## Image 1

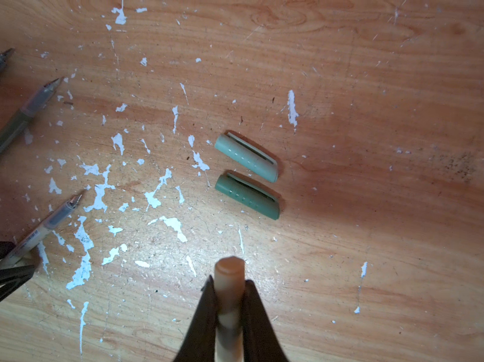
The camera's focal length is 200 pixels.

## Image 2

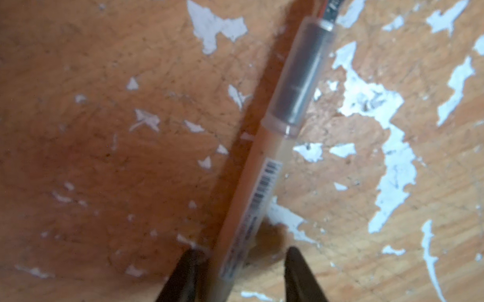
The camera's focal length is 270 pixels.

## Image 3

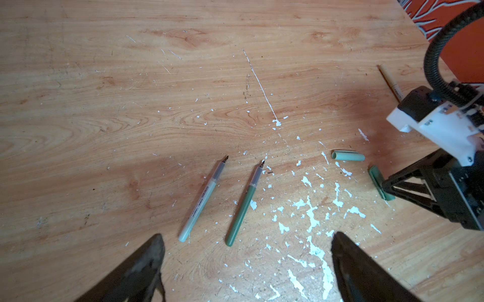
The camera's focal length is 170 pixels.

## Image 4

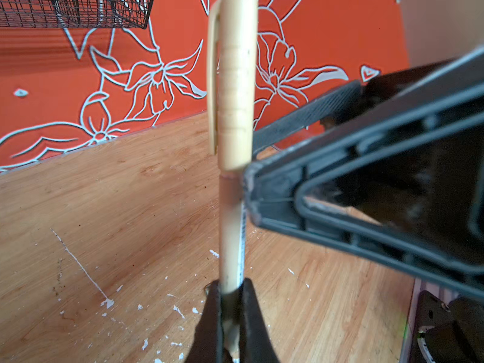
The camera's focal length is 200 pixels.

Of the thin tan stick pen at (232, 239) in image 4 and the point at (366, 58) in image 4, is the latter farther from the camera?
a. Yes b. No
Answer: a.
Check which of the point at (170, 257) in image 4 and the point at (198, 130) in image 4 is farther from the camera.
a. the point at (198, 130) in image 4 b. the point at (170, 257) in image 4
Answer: a.
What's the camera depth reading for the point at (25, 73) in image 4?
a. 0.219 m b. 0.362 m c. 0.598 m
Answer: b.
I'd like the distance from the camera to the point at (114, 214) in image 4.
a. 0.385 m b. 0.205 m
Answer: a.
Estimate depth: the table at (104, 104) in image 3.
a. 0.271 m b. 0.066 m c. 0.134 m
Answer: a.
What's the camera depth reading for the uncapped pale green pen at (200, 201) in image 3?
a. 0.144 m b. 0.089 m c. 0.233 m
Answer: c.
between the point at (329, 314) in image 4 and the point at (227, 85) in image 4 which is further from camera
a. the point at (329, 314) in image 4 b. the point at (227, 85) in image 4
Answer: a.
